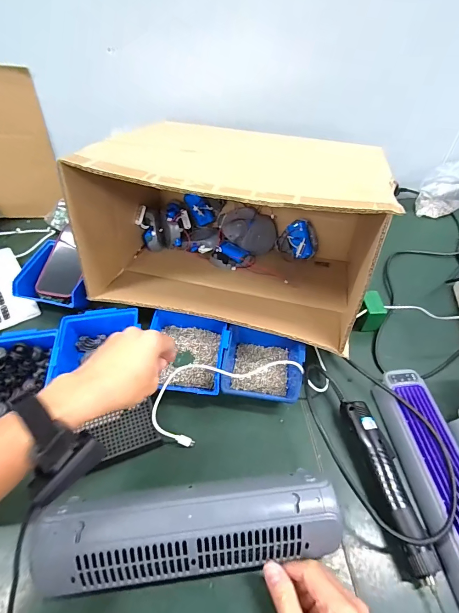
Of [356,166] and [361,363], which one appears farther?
[361,363]

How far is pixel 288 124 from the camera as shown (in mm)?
914

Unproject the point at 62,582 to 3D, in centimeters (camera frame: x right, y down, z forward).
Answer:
(-16.5, 27.1, 34.2)

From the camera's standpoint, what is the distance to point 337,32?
0.788 m

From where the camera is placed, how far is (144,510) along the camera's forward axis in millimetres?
357

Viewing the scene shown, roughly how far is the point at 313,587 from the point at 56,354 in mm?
420

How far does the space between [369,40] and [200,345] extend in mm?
782

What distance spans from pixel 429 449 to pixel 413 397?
0.241 ft

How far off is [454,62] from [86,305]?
0.885 m

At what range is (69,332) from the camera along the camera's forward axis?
0.531 meters

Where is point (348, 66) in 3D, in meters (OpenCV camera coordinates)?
(0.280, -0.565, 0.821)

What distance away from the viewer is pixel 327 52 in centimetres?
81.6

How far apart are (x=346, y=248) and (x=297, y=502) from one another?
48.0cm

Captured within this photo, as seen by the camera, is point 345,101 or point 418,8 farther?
point 345,101

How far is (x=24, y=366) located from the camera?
0.532m

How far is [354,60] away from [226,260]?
1.899 ft

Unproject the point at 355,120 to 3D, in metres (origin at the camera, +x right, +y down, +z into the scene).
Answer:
(0.315, -0.463, 0.866)

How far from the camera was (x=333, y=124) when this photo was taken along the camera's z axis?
2.924ft

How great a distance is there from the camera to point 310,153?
558 mm

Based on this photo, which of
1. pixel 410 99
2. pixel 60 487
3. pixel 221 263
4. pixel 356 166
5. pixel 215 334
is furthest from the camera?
pixel 410 99

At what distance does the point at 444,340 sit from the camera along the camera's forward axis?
2.028ft

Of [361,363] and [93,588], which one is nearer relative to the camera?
[93,588]

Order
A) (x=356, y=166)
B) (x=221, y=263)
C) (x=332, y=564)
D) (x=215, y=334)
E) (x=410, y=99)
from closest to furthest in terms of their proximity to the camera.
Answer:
(x=332, y=564) → (x=356, y=166) → (x=215, y=334) → (x=221, y=263) → (x=410, y=99)
